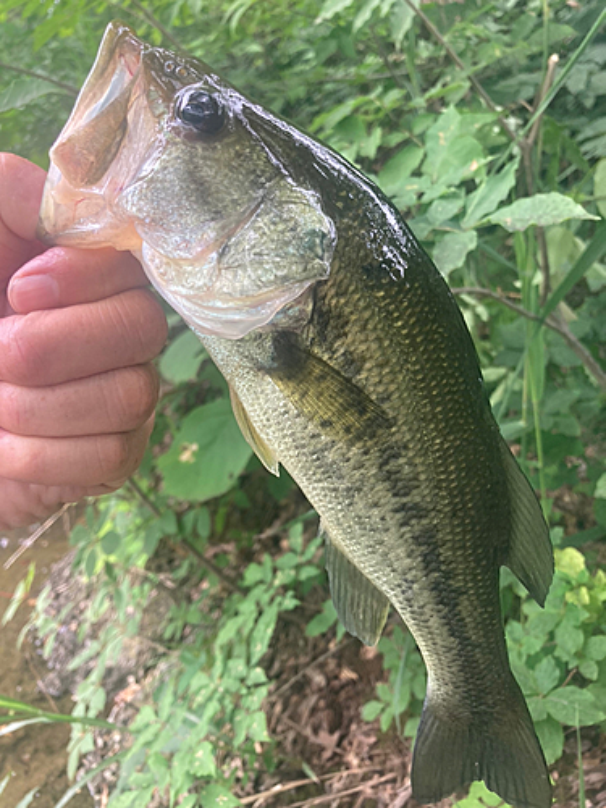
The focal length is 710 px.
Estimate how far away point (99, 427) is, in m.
0.355
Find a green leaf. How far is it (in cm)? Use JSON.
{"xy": [538, 212], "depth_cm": 43.1}
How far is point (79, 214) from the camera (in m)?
0.328
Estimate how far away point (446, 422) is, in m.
0.362
